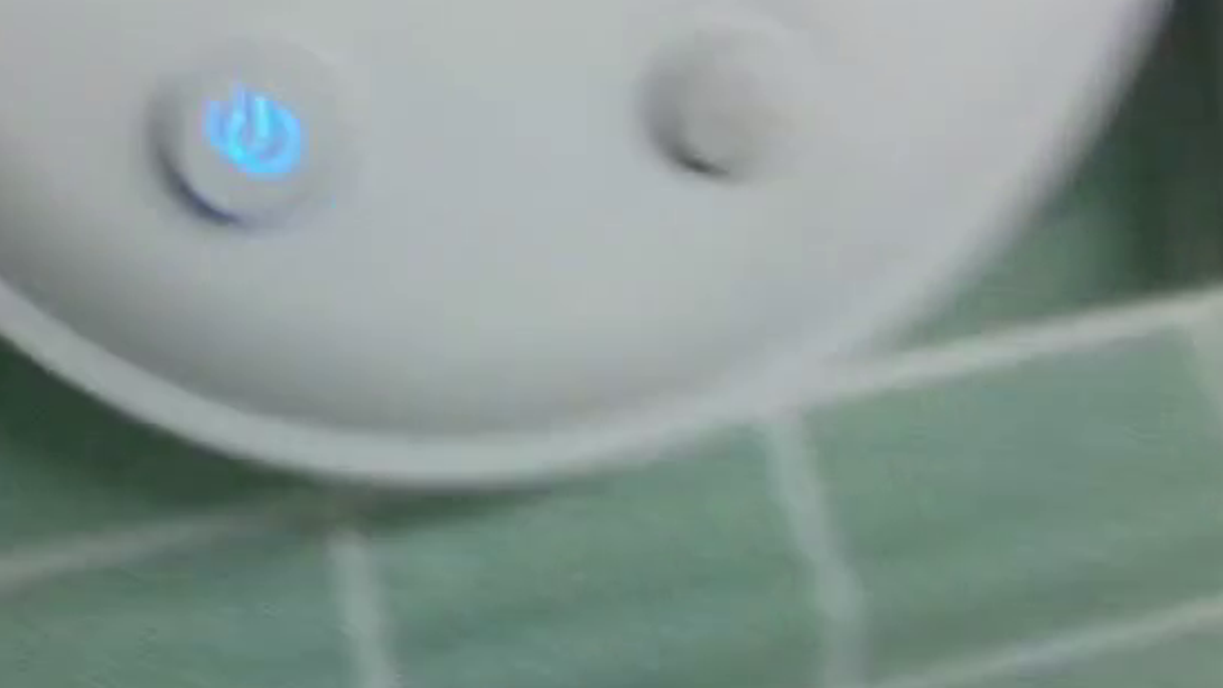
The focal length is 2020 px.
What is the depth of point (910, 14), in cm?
18.6
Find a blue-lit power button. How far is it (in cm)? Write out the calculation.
Position in the image: (249, 117)
Edges: (169, 179), (339, 93)
Span in pixels = √((339 - 169)² + (179 - 93)²) = 191 px
Actual span ≈ 1.7 cm
Depth = focal length · actual span / span in pixels = 2020 · 1.7 / 191 = 18.0 cm
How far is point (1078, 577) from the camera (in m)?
0.23
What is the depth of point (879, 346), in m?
0.22
